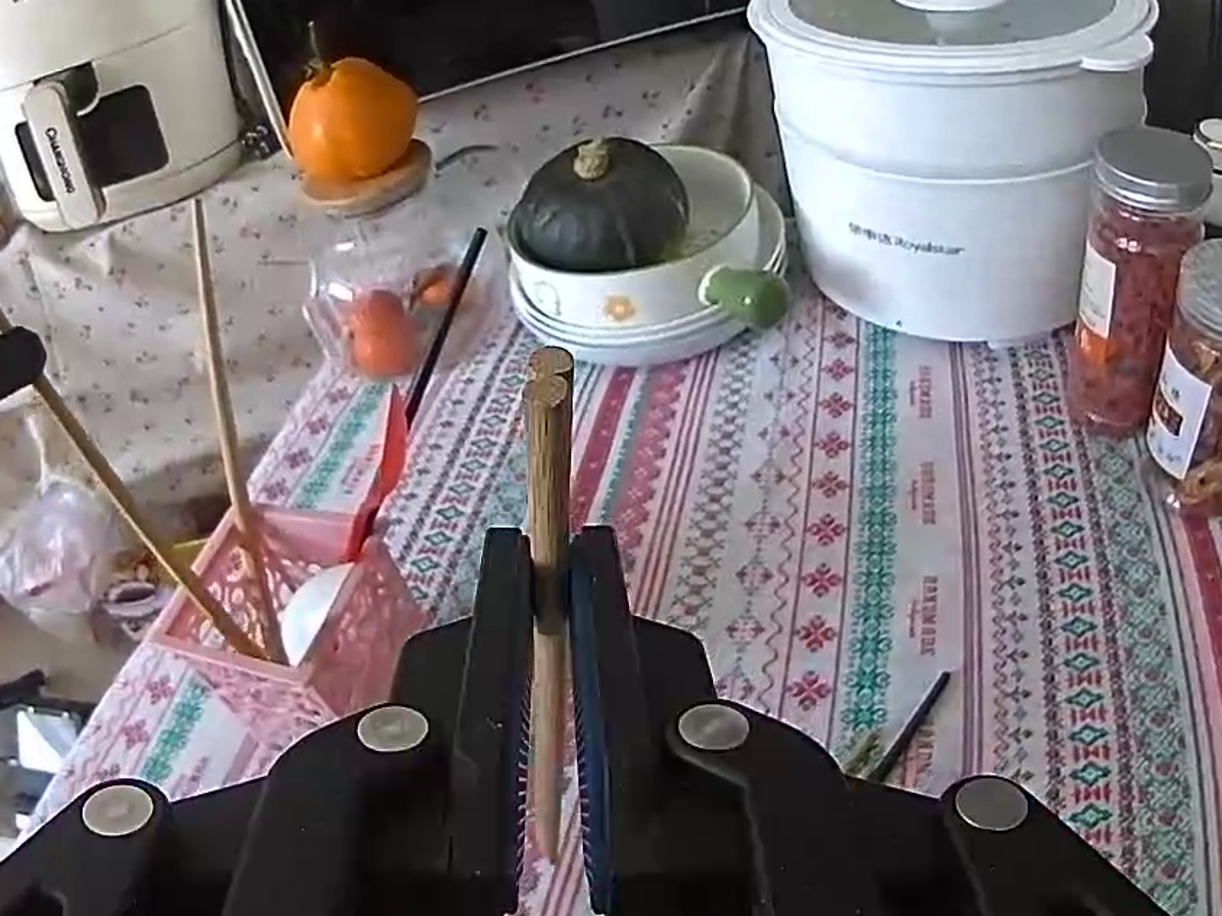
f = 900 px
Were the pink basket at (319, 612) exchanged with an item placed at the very middle of the picture, in which direction, left or right, would the pink basket at (319, 612) be carried?
Answer: Right.
If a marble started at the white pot at (957, 134) and rolled straight toward the right edge of the photo, would it cross the photo's centre line?
Answer: No.
